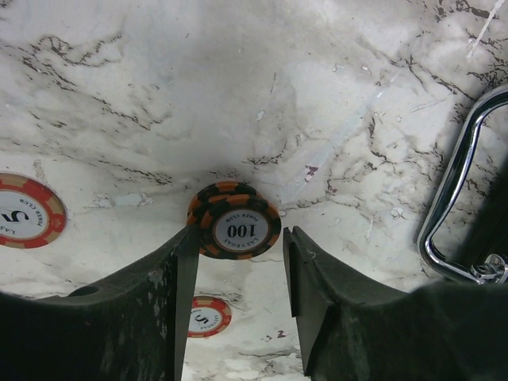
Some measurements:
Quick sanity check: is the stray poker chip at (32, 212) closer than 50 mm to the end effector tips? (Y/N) N.
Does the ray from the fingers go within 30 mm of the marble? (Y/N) N.
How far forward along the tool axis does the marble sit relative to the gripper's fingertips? Approximately 34 mm.
